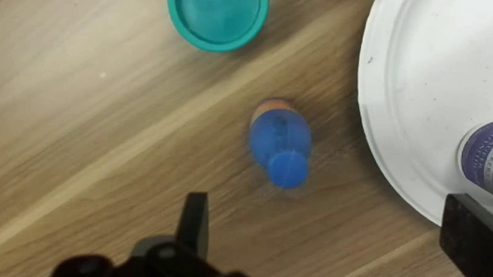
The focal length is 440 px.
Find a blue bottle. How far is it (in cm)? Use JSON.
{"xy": [280, 135], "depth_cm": 20.6}
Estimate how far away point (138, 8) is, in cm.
27.4
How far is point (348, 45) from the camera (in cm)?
27.4
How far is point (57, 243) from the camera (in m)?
0.32
